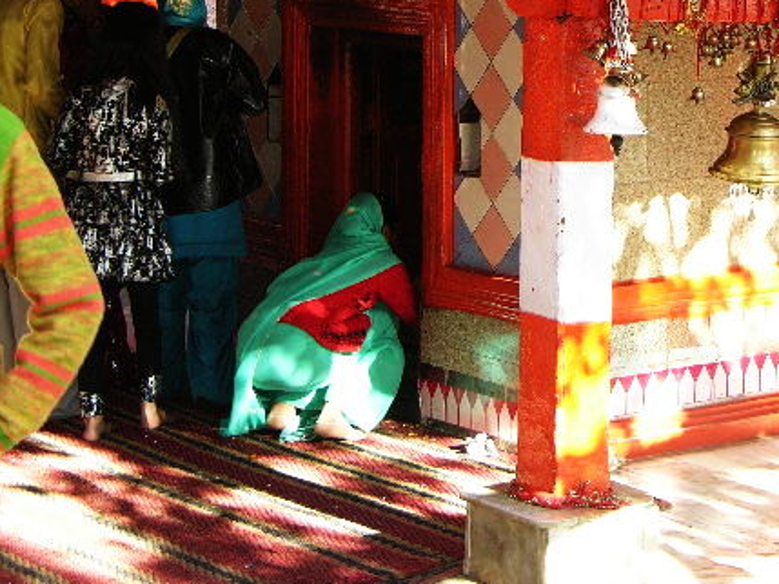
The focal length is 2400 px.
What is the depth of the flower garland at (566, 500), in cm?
674.6
